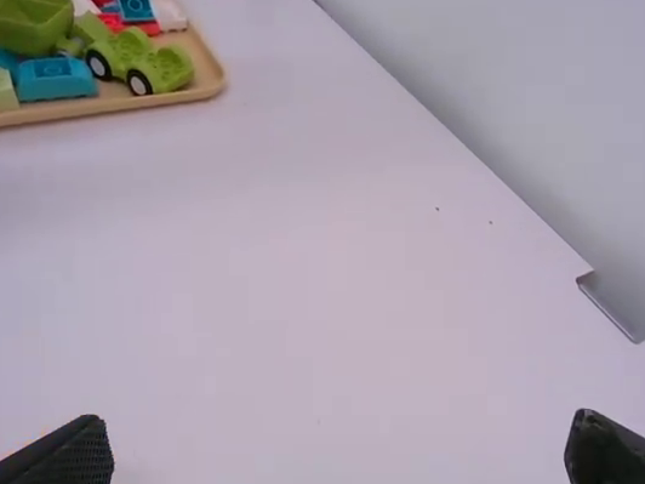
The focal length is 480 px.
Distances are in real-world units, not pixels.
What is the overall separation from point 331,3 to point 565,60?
0.39 metres

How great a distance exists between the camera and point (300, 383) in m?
0.29

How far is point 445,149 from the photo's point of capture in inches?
18.94

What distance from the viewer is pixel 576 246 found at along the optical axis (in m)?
0.43

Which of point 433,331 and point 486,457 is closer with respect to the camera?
point 486,457

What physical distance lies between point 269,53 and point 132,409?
0.43 m

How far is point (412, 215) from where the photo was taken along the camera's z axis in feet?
1.33

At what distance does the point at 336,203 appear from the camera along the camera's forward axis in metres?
0.40

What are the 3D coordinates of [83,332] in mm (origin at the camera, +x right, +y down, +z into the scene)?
(-146, 56, 290)

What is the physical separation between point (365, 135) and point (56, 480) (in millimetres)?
432

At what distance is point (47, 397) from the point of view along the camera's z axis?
0.26m

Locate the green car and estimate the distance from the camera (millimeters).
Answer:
[140,57], 454 millimeters

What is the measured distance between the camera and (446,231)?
15.70 inches

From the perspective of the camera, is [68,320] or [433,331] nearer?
[68,320]

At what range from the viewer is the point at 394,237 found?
1.258 ft

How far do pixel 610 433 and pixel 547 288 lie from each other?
0.32m

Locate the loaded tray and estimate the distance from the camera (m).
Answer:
(207, 78), 0.494 m

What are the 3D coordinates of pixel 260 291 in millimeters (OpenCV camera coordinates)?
(-43, 35, 329)

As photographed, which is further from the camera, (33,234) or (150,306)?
(33,234)
